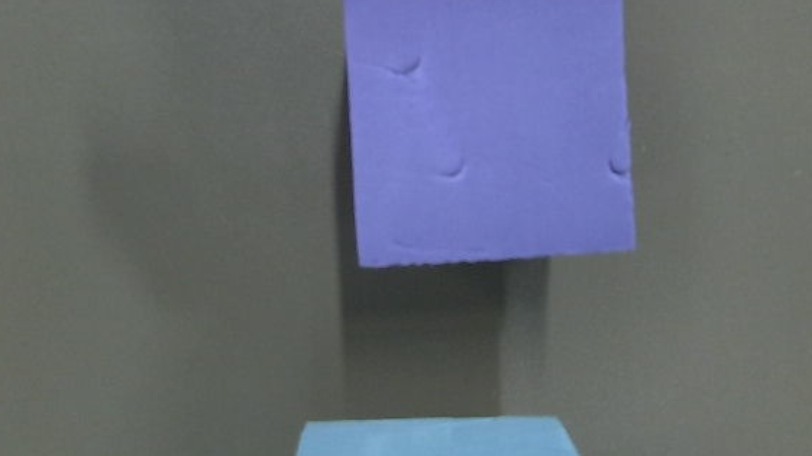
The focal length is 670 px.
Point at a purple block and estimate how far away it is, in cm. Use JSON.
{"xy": [491, 152], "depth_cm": 14.1}
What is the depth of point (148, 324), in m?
0.20
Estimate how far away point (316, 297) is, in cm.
20.4
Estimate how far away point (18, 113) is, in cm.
19.8
